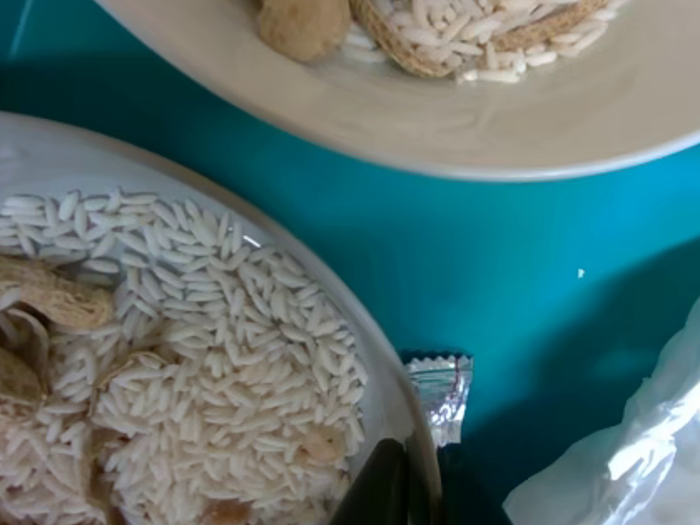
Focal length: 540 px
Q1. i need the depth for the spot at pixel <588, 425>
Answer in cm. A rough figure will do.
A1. 13 centimeters

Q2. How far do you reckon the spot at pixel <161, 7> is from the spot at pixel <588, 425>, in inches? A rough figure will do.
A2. 5 inches

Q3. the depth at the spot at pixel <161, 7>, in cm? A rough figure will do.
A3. 6 centimeters

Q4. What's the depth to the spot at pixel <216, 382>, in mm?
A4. 102 millimeters

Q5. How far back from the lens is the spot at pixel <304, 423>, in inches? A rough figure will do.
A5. 4 inches

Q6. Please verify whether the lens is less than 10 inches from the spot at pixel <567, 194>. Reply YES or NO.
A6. YES

